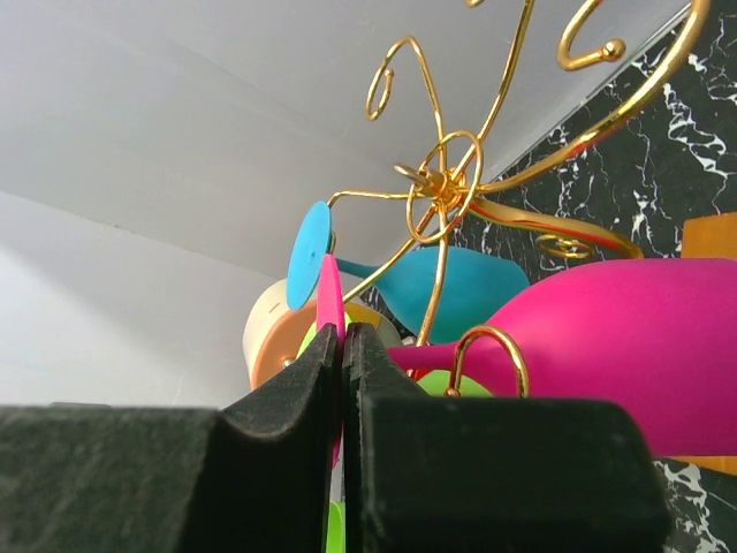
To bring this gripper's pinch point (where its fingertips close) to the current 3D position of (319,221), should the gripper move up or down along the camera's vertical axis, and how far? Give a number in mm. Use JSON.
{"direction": "up", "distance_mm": 55}

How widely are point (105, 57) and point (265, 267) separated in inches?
19.21

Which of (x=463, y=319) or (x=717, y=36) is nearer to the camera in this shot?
(x=463, y=319)

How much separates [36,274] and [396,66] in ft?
2.245

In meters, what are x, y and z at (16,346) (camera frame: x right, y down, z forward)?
(-0.555, 0.103, 0.704)

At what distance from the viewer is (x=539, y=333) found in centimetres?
16.5

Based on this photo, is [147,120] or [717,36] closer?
[717,36]

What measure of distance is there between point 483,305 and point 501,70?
41.7cm

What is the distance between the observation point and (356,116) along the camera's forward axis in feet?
2.224

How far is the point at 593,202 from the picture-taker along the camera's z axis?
1.757 feet

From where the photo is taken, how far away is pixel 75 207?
33.05 inches

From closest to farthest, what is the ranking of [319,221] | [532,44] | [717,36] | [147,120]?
1. [319,221]
2. [717,36]
3. [532,44]
4. [147,120]

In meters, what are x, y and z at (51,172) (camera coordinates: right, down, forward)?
(-0.548, -0.187, 0.771)

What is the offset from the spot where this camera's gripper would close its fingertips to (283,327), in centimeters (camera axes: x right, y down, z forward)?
(-11.5, 5.1, 50.5)

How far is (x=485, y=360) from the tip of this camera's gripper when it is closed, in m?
0.056

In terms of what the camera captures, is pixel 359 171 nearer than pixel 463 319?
No

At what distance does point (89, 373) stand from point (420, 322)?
0.655 meters

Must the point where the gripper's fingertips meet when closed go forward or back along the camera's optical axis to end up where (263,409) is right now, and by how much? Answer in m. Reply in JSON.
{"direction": "back", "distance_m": 0.073}

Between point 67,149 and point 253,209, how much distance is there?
0.312 metres

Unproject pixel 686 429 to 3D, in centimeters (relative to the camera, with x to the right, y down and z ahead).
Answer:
(10.9, 5.1, 15.4)

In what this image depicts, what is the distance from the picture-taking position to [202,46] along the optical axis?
596mm

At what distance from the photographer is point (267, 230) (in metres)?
0.892

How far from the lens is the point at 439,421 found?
33mm

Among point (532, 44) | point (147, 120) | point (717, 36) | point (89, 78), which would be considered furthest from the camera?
point (147, 120)

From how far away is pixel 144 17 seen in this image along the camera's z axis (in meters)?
0.567

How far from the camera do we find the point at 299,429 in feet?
0.200

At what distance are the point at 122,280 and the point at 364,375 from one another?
87.2cm
